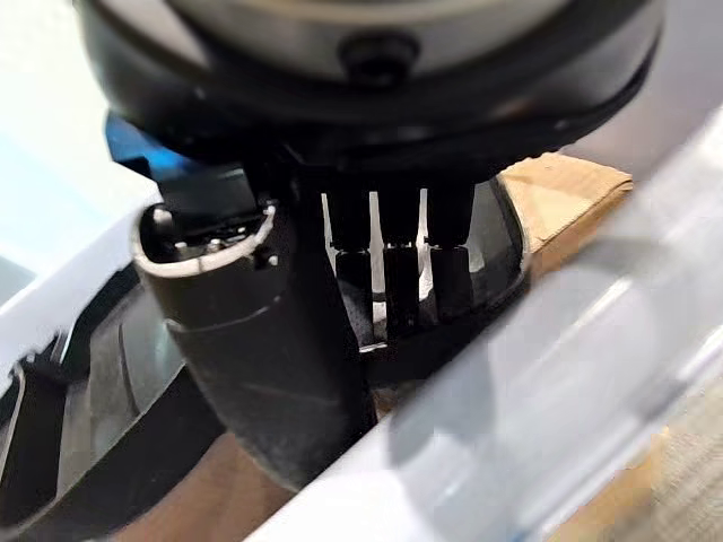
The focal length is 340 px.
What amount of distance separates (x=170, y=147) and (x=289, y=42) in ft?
0.09

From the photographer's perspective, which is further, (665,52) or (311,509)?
(665,52)

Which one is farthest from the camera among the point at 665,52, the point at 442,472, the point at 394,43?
the point at 665,52

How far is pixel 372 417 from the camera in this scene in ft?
0.26

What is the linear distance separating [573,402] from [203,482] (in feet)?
0.51

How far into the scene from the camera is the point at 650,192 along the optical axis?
65mm

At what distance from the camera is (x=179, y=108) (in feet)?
0.17

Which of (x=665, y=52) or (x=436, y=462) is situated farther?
(x=665, y=52)

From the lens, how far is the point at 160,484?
143 mm

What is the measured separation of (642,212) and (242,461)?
167 mm

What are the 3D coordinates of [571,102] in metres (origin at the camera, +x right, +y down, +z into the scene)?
(0.033, -0.028, 0.052)

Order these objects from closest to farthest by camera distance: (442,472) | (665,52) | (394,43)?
(394,43)
(442,472)
(665,52)

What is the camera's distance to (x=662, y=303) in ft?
0.20

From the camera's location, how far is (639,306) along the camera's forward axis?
0.06 metres

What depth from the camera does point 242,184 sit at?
0.05m

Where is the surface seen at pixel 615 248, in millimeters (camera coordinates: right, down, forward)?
(50, -7, 66)

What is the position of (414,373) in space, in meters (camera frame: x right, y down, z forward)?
(0.013, 0.022, 0.084)

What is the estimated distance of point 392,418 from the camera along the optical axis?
0.229ft

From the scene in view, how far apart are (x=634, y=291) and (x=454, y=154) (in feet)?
0.14

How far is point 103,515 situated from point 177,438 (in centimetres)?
4.6

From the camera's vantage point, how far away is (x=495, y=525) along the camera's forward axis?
0.06 m

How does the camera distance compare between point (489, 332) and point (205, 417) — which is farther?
point (205, 417)

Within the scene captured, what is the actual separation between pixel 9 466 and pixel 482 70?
0.27 metres
